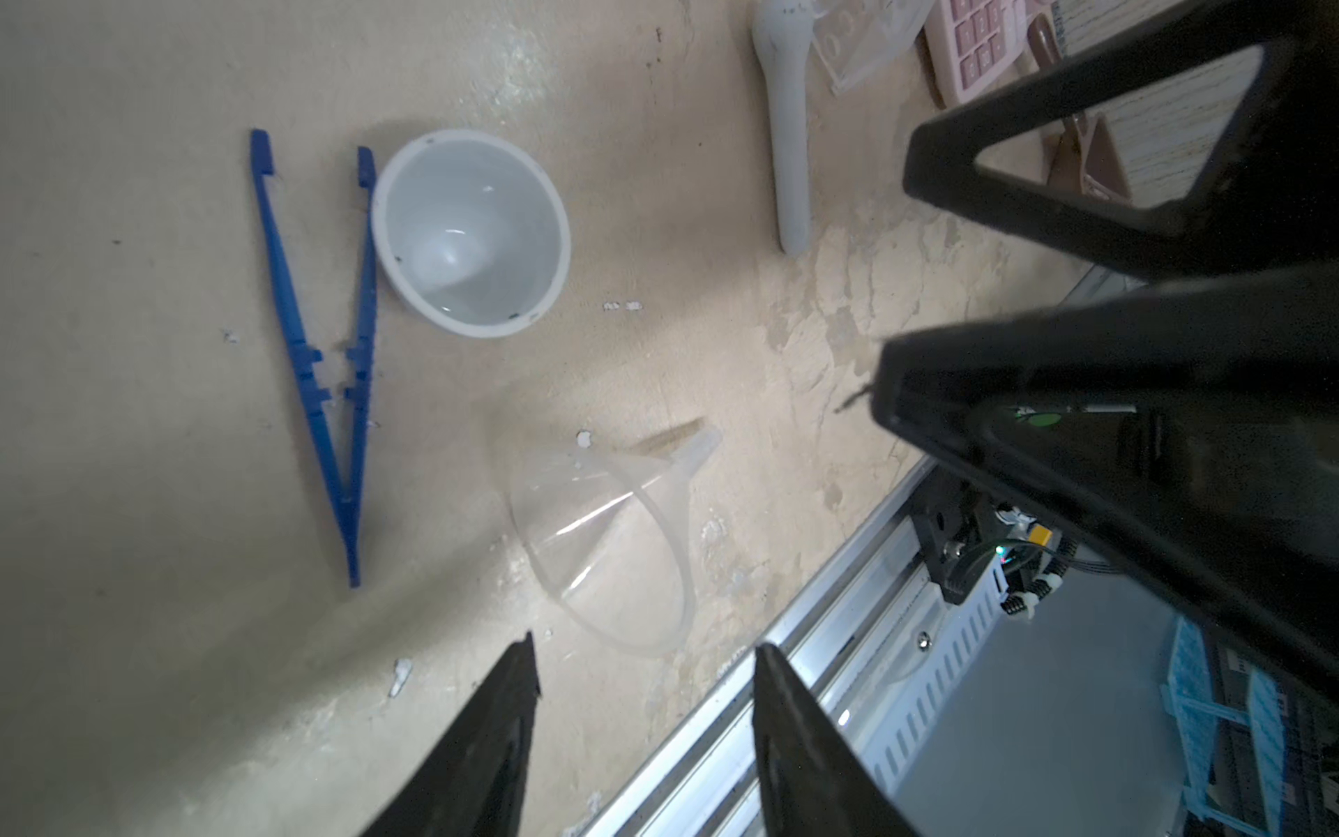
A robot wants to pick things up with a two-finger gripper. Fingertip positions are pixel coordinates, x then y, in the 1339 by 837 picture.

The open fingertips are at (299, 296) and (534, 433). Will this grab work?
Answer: No

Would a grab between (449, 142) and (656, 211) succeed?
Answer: No

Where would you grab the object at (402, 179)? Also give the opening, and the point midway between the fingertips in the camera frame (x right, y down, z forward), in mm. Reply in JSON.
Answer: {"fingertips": [[338, 181], [557, 339]], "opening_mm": 67, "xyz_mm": [-52, -36, 133]}

